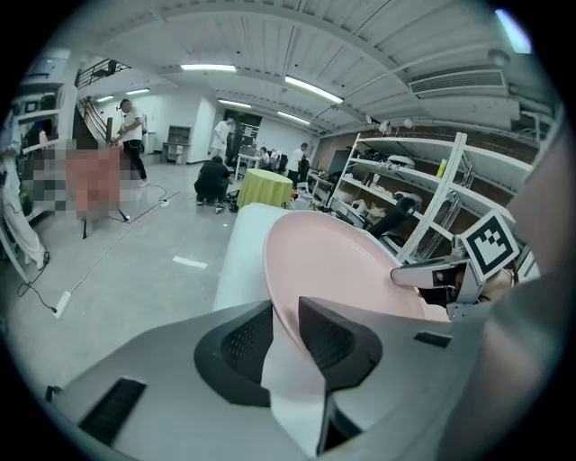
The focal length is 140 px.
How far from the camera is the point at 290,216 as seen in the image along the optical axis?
20.9cm

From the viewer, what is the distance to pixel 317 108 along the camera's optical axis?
3.468 metres

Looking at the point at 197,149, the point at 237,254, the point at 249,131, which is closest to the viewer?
the point at 237,254

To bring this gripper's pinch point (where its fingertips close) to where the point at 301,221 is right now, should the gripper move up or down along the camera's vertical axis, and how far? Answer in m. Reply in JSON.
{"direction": "up", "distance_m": 0.069}

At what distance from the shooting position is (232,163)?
398.2cm

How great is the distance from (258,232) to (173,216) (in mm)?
1879

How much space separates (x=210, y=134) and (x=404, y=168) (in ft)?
21.678

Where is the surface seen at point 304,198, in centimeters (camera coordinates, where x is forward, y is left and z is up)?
(233.5, -29.3, 55.8)

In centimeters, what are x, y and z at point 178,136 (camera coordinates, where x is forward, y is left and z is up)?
(335.4, 374.1, 322.7)

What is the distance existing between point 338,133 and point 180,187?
17.050 feet

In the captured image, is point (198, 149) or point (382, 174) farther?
point (198, 149)

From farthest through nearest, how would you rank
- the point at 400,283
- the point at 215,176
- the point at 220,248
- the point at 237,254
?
the point at 215,176 → the point at 220,248 → the point at 237,254 → the point at 400,283

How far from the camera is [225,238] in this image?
1.551 metres

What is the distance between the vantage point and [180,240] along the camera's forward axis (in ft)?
4.092

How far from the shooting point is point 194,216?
1.680 meters

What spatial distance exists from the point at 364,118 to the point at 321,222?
4516mm

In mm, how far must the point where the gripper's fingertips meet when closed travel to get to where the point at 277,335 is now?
99

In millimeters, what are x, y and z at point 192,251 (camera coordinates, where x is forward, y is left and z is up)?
(1201, 964, -215)

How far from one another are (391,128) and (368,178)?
46.67 inches

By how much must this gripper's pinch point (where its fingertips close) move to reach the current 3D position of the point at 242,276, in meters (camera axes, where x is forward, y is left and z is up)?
(0.109, 0.085, -0.026)

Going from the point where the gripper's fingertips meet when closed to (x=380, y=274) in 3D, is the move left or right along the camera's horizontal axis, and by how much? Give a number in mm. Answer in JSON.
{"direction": "right", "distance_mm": 158}

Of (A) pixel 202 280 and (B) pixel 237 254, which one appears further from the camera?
(A) pixel 202 280

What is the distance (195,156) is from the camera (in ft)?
13.739

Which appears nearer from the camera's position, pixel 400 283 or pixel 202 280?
pixel 400 283

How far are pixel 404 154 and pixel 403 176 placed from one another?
1.912 ft

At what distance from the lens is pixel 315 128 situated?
4945 mm

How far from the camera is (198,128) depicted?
11.838 feet
